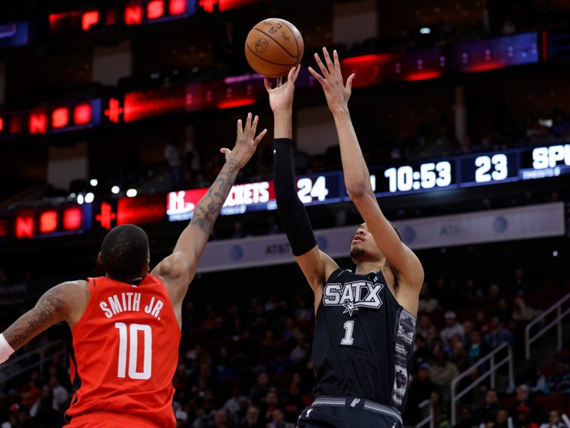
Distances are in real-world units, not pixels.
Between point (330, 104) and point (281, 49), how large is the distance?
1.11 m

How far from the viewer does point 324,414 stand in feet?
16.4

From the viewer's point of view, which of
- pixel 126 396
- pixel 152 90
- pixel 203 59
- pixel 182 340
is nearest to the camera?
pixel 126 396

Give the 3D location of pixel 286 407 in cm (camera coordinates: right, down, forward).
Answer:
(3, 326, 1688)

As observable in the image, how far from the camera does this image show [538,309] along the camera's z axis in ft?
64.7

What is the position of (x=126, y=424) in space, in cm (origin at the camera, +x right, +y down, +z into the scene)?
(-70, 93, 442)

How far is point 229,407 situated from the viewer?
17.8 metres

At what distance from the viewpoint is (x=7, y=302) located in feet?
92.5

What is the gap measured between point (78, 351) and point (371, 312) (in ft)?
5.03

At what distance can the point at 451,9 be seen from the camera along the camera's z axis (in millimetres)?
30185

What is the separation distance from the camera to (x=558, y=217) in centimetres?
2175

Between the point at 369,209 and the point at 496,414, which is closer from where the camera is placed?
the point at 369,209

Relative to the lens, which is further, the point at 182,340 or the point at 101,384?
the point at 182,340

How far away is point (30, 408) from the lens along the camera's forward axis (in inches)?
802

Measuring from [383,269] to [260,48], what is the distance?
1.98 metres

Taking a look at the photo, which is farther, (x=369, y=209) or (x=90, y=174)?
(x=90, y=174)

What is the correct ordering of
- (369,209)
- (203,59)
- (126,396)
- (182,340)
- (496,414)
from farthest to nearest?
(203,59) → (182,340) → (496,414) → (369,209) → (126,396)

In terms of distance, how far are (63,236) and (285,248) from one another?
691 centimetres

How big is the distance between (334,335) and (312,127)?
24.4m

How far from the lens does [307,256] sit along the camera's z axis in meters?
5.55

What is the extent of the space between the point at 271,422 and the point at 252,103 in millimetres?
12685

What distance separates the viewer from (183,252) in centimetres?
517

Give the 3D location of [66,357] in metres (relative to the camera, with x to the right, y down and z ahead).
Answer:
(-5.49, 3.59, 25.10)
